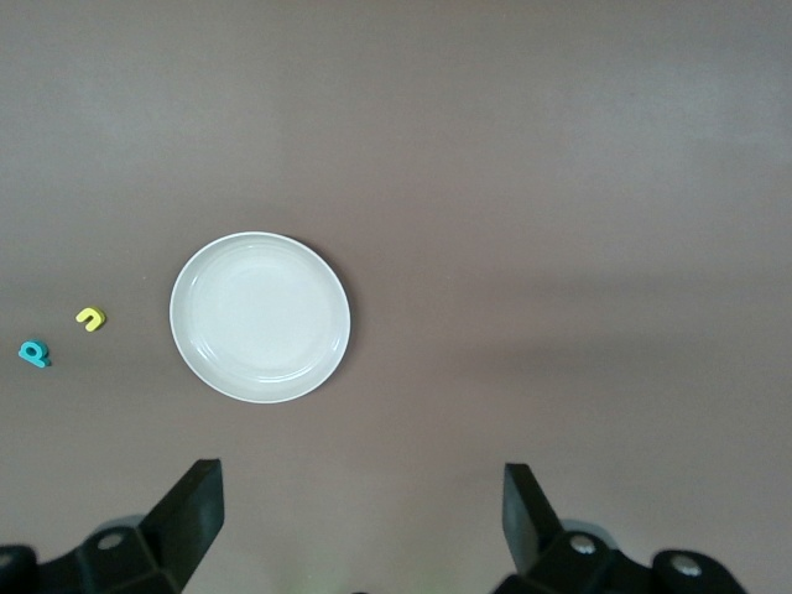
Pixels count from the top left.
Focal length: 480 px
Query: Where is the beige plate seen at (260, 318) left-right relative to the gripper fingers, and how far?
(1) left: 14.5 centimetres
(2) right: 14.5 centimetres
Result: (1)
